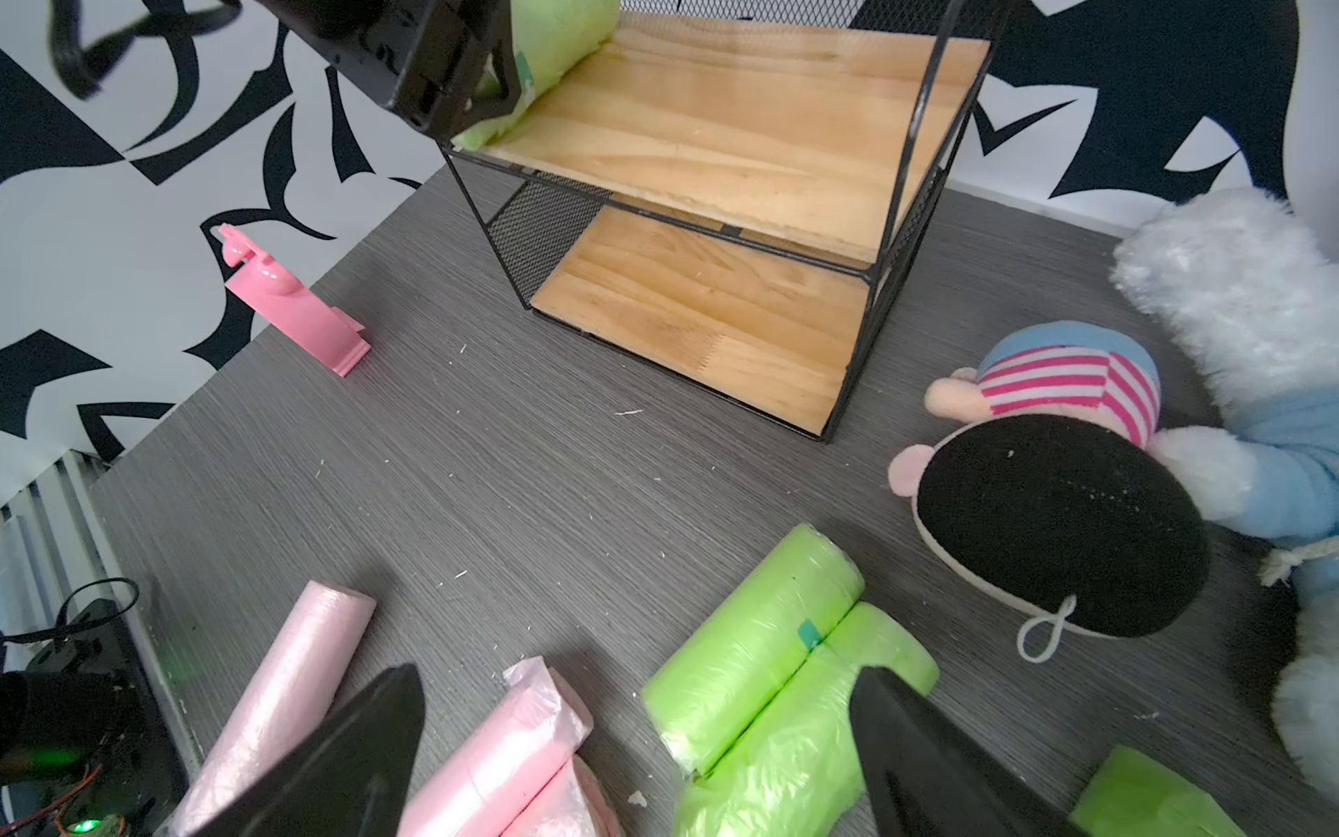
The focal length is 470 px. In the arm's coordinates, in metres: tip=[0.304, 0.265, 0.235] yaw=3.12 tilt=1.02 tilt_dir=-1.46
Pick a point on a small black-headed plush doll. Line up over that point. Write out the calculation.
Small black-headed plush doll: pixel (1065, 507)
Where the gripper would land: (720, 713)
Offset right in the picture ≈ 0.161 m
Offset up in the picture ≈ 0.074 m
Picture right, in the arm's axes = (cos(yaw), sin(yaw)) = (cos(3.12), sin(3.12)) = (-1.000, 0.022)
Picture up, in the arm's axes = (-sin(yaw), cos(yaw)) = (-0.022, -1.000)
Move = offset right × picture right + offset up × picture up = 0.161 × (-1.000, 0.022) + 0.074 × (-0.022, -1.000) = (-0.163, -0.070) m
New position = tip + move = (0.304, 0.265) + (-0.163, -0.070) = (0.141, 0.195) m
Length of the move = √((-0.163)² + (-0.070)²) = 0.177 m
Lined up before the move (within 0.02 m)? 0.177 ≥ 0.02, so no
